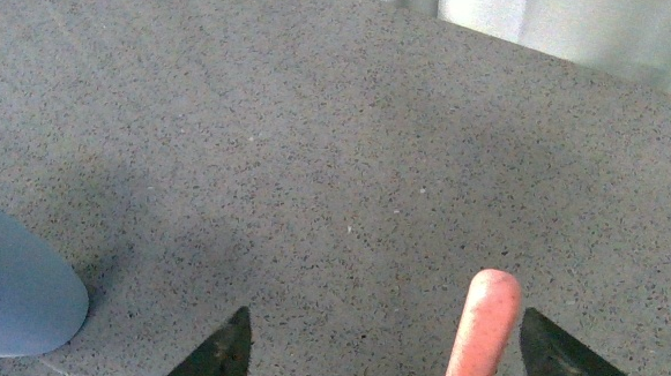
How much more forward travel do the fingers need to be level with the light-blue cup at column 28, row 296? I need it in cm.
=> 10.9 centimetres
how far left or right do the fingers have to go to be in line with the light-blue cup at column 28, row 296
I need it in cm.
=> 17.1 centimetres to the left
